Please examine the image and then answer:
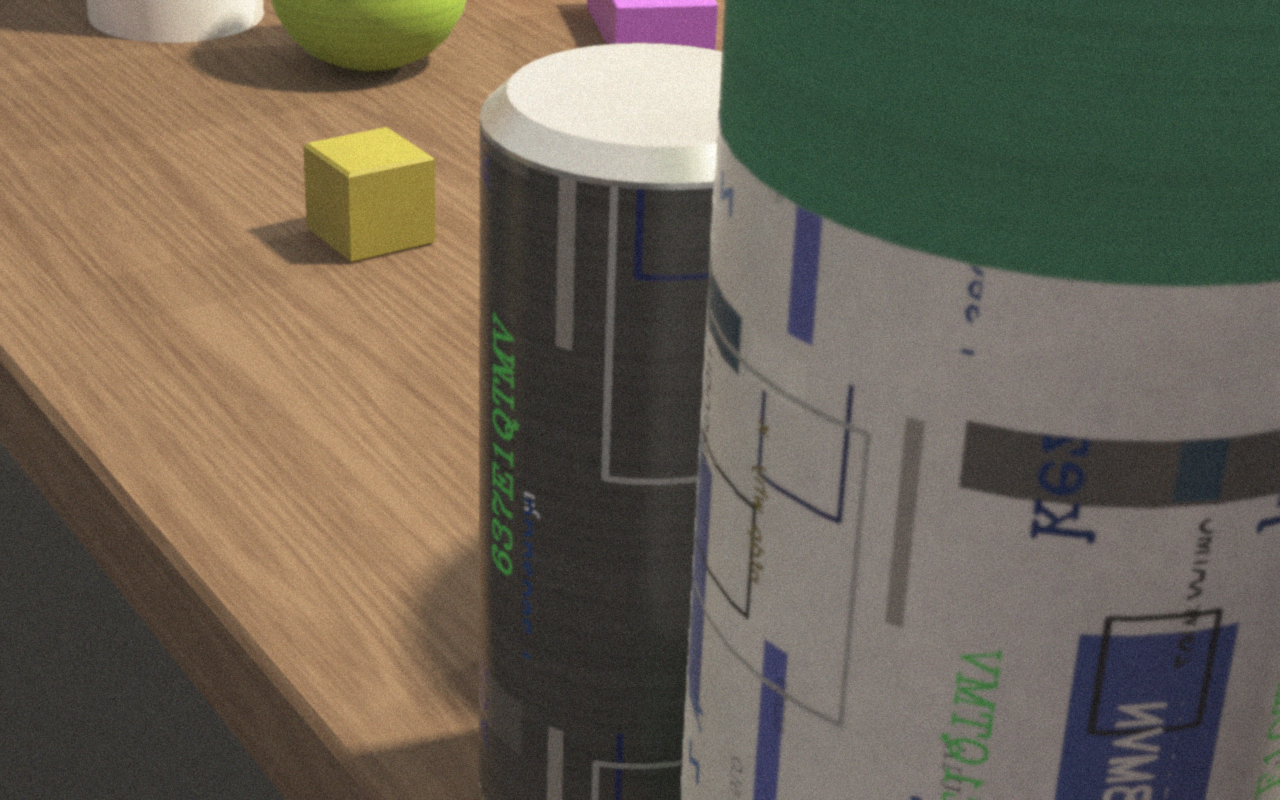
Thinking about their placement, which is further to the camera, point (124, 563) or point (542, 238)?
point (124, 563)

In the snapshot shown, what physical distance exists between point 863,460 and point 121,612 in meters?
1.471

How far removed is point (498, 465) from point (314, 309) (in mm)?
231

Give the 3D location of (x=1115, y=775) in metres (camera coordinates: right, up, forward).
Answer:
(0.056, -0.044, 0.262)

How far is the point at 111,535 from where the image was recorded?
50.1cm

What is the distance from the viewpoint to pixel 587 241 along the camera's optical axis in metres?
0.324

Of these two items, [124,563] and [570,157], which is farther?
[124,563]

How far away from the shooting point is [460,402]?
0.533 meters

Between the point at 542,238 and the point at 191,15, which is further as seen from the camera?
the point at 191,15

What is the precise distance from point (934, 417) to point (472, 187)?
41.8 cm

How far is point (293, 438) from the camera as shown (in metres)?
0.514

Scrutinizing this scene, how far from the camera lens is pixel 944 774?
0.870 feet

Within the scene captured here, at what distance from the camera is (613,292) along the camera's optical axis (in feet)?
1.071

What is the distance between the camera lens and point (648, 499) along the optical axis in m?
0.342

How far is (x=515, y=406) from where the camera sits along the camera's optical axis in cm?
34.5

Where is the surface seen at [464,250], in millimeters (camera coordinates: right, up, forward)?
(-48, 41, 610)

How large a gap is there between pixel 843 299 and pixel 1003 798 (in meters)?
0.065

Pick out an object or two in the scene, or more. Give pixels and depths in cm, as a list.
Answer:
- cube [370,194]: 59.4 cm
- can [591,416]: 33.7 cm
